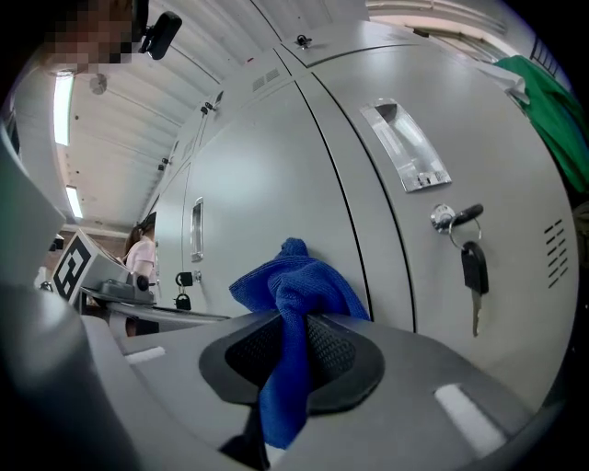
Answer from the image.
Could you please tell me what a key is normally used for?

It is normally used for locking and unlocking something, such as a door.

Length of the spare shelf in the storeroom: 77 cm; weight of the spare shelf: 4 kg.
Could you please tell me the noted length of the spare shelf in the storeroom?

It is 77 cm.

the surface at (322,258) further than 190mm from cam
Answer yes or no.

No

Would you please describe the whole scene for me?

A gripper with dark pads is holding a piece of blue fabric in front of a row of grey metal lockers. Keys hang from the locks, and green fabric is visible at the right edge. In the background, a person in a light pink top stands beneath a pale ceiling with bright strip lights.

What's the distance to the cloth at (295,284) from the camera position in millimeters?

100mm

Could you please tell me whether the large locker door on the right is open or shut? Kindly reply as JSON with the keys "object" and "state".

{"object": "locker door", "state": "shut"}

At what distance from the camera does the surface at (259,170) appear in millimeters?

153mm

